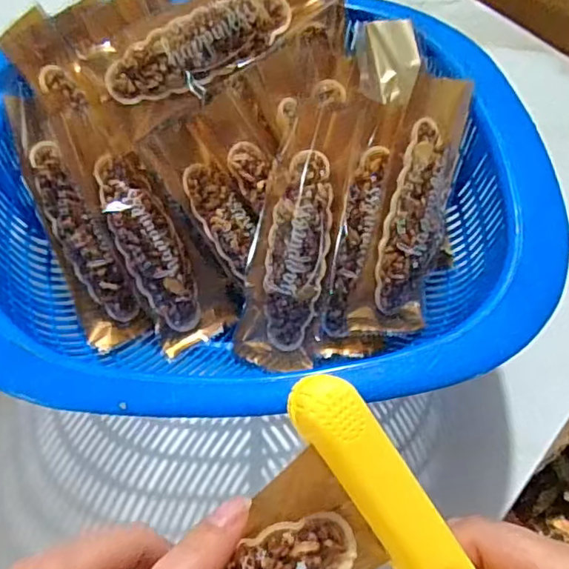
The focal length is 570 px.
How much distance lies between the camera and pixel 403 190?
0.960 feet

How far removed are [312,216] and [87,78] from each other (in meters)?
0.134

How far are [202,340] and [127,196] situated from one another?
0.297 feet

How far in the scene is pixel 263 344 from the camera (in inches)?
12.48

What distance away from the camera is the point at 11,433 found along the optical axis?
311 millimetres

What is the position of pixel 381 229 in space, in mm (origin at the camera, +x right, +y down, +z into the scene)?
(51, -29, 301)

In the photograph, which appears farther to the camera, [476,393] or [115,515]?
[476,393]

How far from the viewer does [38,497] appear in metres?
0.293

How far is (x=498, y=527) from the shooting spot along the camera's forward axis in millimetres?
204

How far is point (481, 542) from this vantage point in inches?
7.85

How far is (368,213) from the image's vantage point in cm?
30.2

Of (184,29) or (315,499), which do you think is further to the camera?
(184,29)

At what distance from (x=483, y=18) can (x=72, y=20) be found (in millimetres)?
399

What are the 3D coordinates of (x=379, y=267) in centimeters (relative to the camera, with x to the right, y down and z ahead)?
(5.0, -0.9, 30.1)

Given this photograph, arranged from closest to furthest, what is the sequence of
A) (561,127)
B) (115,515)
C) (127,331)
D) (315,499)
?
(315,499), (115,515), (127,331), (561,127)

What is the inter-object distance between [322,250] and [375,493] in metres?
0.148

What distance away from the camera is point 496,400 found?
0.328 metres

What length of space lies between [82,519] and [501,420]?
230 mm

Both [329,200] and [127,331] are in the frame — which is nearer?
[329,200]

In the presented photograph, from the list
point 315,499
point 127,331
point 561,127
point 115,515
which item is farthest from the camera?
point 561,127

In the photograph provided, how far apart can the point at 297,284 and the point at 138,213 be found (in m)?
0.093

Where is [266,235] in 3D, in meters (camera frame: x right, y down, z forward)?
(-0.010, -0.026, 0.306)

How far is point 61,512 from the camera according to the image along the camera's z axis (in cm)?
28.9
